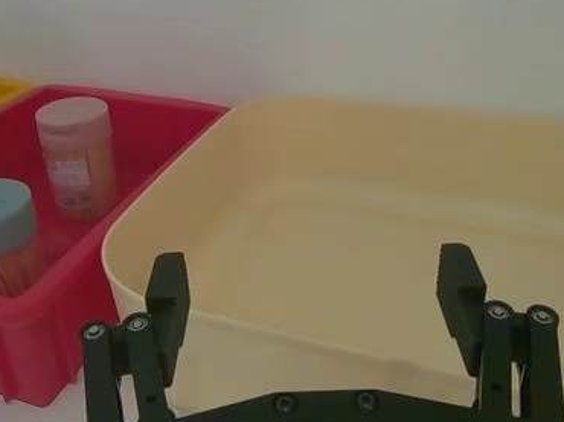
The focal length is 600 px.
How long is it, the pink-lidded jar at (70,125) (centimeters)? Leave out the unit. -> 8.9
How far away from the viewer does the pink-lidded jar at (70,125) sit (centimeters)? Leave out the unit. -> 40.2
Before I do anything, I need to know how wide the pink-lidded jar at (70,125) is. Give it in centimeters. Leave out the unit. -> 4.5
